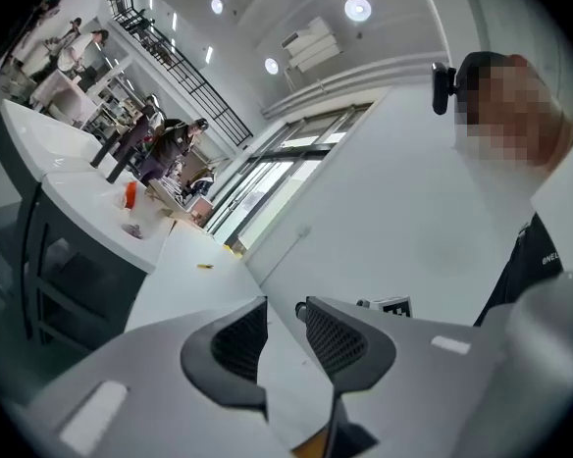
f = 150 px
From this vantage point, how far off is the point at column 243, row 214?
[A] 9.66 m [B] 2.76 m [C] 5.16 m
[B]
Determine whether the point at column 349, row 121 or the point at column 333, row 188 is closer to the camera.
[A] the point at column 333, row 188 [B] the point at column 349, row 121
[A]
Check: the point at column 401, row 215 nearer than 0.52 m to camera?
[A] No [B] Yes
[A]
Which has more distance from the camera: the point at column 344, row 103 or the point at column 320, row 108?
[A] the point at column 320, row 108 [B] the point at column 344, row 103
[A]
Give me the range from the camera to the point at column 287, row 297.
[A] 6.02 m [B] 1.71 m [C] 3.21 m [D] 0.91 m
[D]
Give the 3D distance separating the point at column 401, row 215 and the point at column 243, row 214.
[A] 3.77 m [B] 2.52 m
[B]
